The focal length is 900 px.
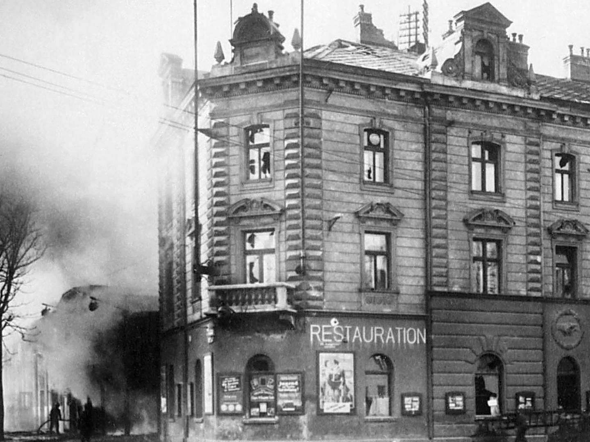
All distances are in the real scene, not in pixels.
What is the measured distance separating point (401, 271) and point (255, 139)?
6.74 meters

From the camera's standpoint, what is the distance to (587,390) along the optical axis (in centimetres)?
3372

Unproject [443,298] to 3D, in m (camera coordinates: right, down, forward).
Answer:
(5.17, 2.70, 31.40)

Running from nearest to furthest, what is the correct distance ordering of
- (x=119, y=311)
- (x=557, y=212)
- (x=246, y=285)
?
(x=246, y=285)
(x=557, y=212)
(x=119, y=311)

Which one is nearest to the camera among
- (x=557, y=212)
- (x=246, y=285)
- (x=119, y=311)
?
(x=246, y=285)

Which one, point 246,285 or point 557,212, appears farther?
point 557,212

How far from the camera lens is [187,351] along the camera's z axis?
34.1 metres

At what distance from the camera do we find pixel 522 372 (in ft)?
106

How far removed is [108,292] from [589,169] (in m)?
29.9

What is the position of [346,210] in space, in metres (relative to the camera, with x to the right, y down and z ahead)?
(1.72, -0.36, 30.22)

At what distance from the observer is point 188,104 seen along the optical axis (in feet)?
109

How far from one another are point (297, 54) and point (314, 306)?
8.57 metres

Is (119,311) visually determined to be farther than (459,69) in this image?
Yes

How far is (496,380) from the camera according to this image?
32.3 m

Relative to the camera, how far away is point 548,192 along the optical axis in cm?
3408

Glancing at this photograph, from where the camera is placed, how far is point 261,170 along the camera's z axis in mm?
30443

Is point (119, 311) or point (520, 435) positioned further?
point (119, 311)

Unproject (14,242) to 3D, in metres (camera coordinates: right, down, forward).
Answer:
(-13.98, 1.07, 44.72)

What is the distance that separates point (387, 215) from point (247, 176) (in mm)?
4976

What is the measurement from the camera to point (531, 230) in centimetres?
3335

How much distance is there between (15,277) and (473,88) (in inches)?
985

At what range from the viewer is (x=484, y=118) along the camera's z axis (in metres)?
32.7

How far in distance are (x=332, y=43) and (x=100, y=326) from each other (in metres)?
25.0
